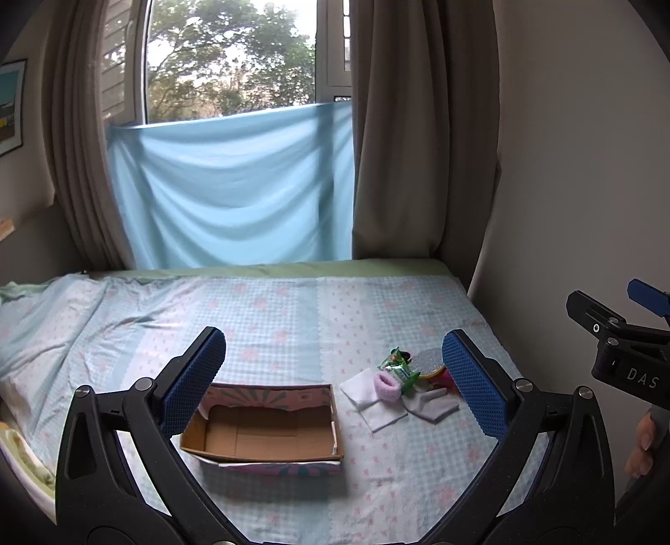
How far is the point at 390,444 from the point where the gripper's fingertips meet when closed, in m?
0.499

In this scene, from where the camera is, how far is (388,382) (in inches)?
21.10

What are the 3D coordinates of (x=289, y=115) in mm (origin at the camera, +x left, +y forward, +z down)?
(195, 953, -588)

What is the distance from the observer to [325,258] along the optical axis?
1.293 metres

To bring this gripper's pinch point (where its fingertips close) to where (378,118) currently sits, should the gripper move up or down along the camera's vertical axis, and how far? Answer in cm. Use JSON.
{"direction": "up", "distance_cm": 50.0}

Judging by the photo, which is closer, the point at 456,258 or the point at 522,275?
the point at 522,275

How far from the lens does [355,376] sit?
606 mm

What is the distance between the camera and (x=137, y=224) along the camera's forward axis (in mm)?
1099

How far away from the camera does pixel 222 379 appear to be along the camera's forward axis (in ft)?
1.896

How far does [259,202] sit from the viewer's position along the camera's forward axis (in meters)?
1.127

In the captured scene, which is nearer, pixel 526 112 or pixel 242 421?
pixel 242 421

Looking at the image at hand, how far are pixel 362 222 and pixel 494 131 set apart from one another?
0.654 m

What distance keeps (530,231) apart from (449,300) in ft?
1.256

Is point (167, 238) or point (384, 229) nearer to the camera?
point (384, 229)

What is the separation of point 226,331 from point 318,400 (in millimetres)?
376

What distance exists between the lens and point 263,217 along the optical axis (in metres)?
1.167

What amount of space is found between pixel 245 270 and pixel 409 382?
0.745 m

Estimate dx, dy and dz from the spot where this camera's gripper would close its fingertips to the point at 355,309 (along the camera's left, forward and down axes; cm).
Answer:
(-6.4, 68.4, 13.4)

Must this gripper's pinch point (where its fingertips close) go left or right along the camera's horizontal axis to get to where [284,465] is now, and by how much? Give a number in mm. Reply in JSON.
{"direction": "left", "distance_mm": 92}

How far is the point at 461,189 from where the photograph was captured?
912 millimetres

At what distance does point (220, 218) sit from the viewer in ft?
3.749

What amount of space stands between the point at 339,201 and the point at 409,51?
2.365ft

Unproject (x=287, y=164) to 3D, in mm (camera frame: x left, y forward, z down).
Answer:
(207, 1056, -397)

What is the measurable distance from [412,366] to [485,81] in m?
1.007

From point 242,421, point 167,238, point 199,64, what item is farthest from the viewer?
point 167,238

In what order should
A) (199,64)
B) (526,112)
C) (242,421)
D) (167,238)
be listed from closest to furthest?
(242,421), (526,112), (199,64), (167,238)

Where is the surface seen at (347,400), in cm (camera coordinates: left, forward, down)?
(-2.9, 54.9, 34.5)
